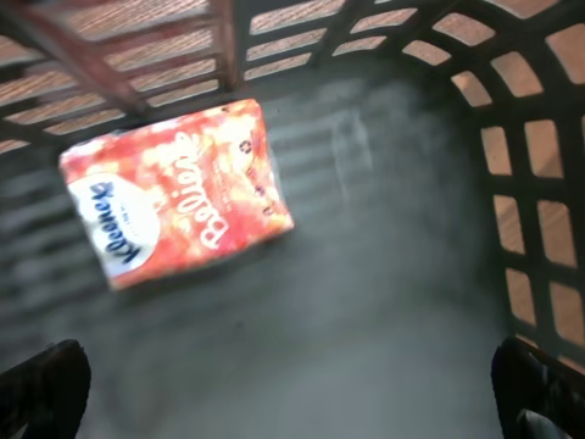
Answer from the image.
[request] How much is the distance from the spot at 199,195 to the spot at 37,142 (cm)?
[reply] ~5.7cm.
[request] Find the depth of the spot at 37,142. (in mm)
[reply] ~133mm.
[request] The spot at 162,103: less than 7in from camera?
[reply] Yes.
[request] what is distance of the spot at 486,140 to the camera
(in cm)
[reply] ~17.2cm.
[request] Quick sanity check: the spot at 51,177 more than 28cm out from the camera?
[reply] No.
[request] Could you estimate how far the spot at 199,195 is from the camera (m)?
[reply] ~0.144m.
